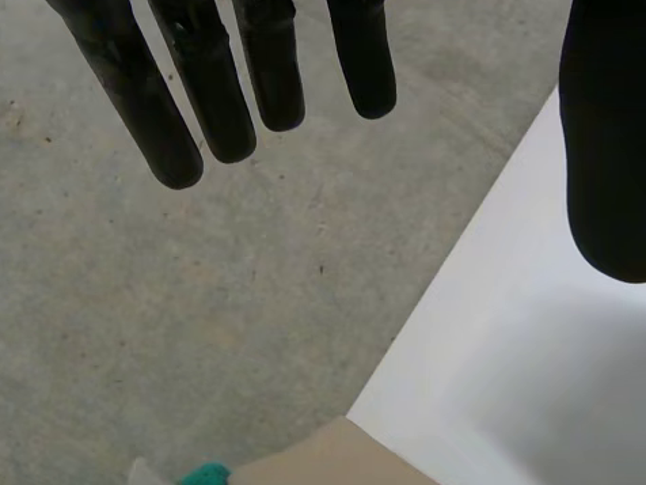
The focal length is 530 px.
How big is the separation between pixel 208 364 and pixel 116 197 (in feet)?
0.59

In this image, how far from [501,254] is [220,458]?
33.1 cm

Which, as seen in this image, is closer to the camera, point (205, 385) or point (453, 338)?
point (453, 338)

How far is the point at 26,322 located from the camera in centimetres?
50.0

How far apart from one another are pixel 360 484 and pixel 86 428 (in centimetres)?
35.6

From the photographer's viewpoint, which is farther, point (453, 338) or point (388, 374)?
point (388, 374)

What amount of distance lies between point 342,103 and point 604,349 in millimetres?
356

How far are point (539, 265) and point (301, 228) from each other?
24.4 centimetres

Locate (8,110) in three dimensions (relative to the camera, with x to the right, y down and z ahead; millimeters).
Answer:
(-281, -118, 491)

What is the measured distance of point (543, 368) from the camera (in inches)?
10.66

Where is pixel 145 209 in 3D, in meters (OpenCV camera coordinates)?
(-0.164, -0.030, 0.506)

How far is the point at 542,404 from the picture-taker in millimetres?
255

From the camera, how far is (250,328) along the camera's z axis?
520 millimetres

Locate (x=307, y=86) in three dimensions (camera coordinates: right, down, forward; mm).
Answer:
(-15, -151, 517)

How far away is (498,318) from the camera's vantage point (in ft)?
1.15

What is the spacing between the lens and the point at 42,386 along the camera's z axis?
1.652 ft

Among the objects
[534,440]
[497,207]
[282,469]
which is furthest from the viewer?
[497,207]

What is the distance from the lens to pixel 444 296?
0.47 metres

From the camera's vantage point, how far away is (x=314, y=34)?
515 mm

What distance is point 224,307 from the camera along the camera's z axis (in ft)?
1.70

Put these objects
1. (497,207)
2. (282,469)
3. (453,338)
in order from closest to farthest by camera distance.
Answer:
(282,469) → (453,338) → (497,207)

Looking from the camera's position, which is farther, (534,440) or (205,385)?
(205,385)

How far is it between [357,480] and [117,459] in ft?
1.14
